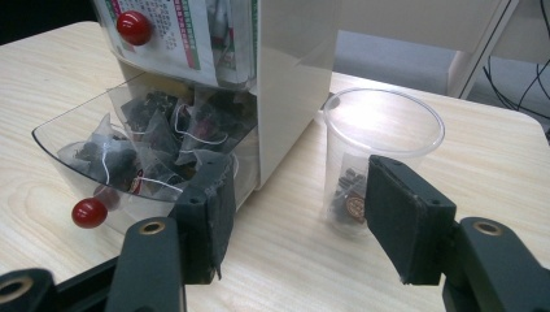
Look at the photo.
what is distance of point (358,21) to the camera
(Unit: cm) 135.7
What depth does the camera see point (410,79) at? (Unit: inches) 65.7
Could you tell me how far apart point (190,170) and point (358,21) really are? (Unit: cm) 140.8
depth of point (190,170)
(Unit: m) 0.205
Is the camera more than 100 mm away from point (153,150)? yes
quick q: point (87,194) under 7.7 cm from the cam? no
